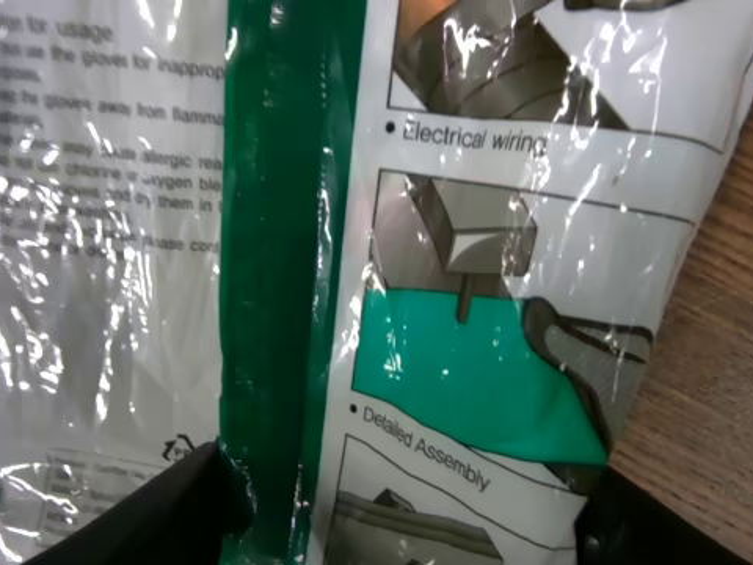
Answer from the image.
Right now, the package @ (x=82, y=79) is 0.091 m from the gripper tips.
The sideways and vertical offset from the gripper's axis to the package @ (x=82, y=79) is 0.057 m left and 0.066 m up.
